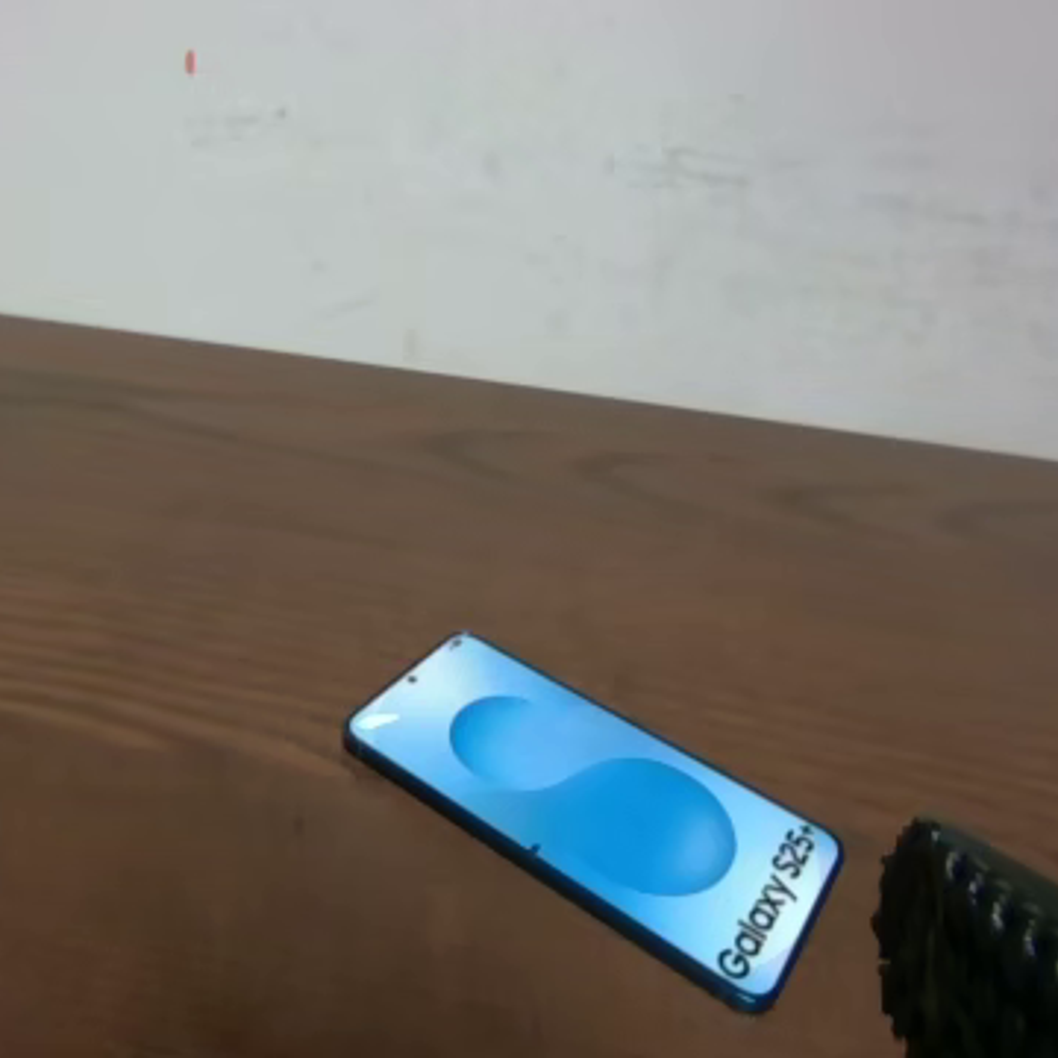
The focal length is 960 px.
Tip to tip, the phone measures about 6.2 inches.
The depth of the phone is 11.6 inches.
